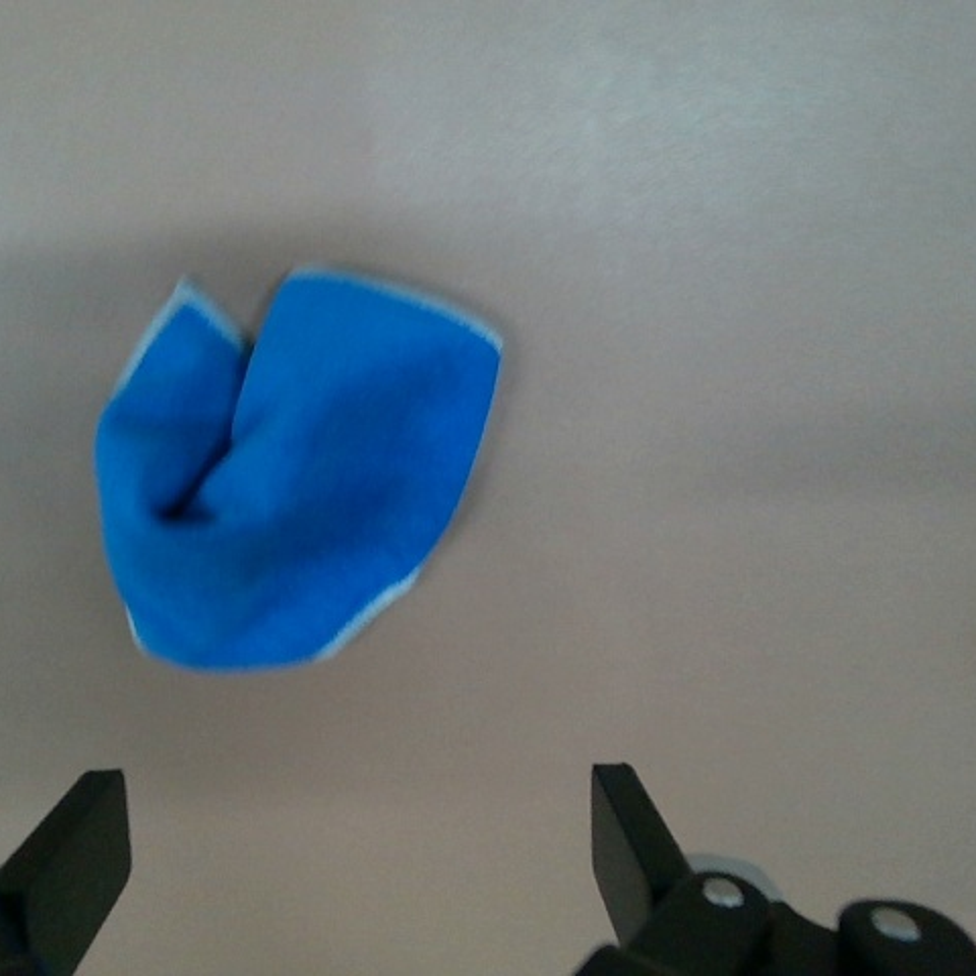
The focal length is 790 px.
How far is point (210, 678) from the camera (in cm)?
39.1
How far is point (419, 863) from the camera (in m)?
0.429
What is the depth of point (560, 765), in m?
0.403
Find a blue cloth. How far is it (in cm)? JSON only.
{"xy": [281, 476], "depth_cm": 27.6}
